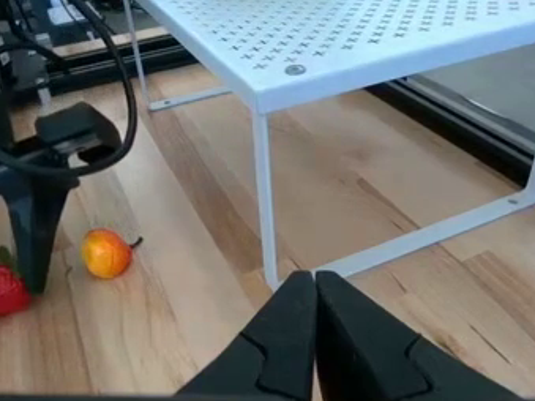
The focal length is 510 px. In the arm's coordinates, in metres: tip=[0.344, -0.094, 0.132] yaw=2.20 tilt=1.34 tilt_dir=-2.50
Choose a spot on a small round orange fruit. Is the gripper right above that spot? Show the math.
Small round orange fruit: at (104, 253)
Going straight down, the gripper lands: below the picture
Error right in the picture ~ -0.124 m
Error up in the picture ~ 0.171 m
Picture right, in the arm's axes = (cos(yaw), sin(yaw)) = (cos(2.20), sin(2.20)) = (-0.589, 0.808)
Picture up, in the arm's axes = (-sin(yaw), cos(yaw)) = (-0.808, -0.589)
Move = error right * picture right + error up * picture up = -0.124 * (-0.589, 0.808) + 0.171 * (-0.808, -0.589) = (-0.065, -0.201) m
Goal = tip + move = (0.344, -0.094) + (-0.065, -0.201) = (0.279, -0.295) m
Length of the move = sqrt((-0.065)**2 + (-0.201)**2) = 0.211 m
Lined up (within 0.02 m)? 0.211 >= 0.02, so no
